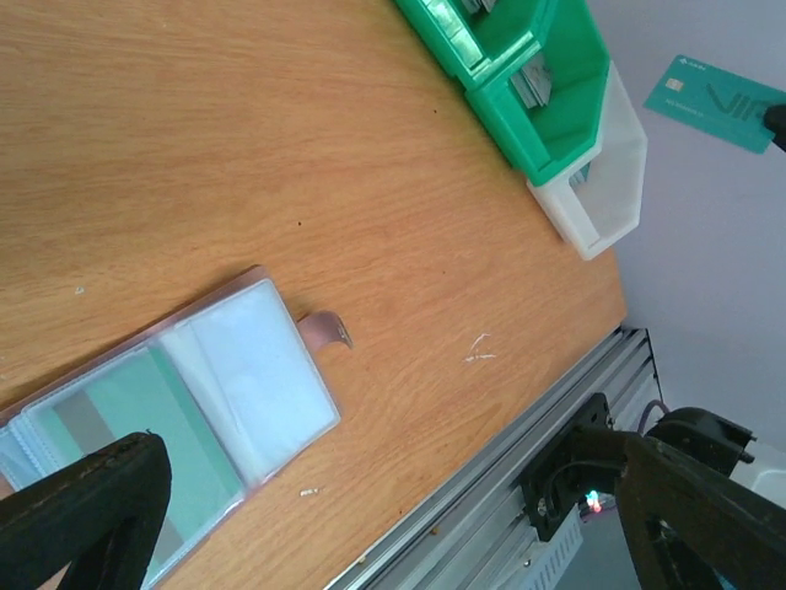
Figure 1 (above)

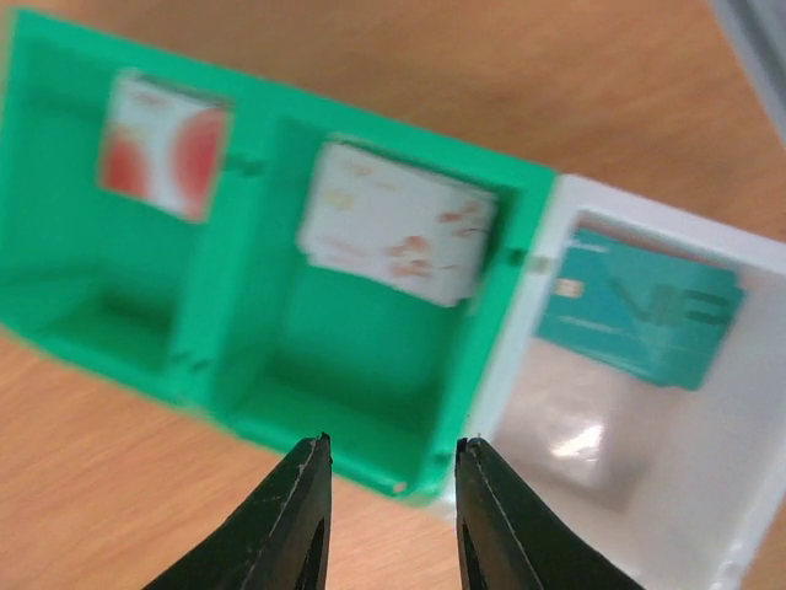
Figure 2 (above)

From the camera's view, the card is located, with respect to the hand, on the left.
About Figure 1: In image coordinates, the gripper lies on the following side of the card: left.
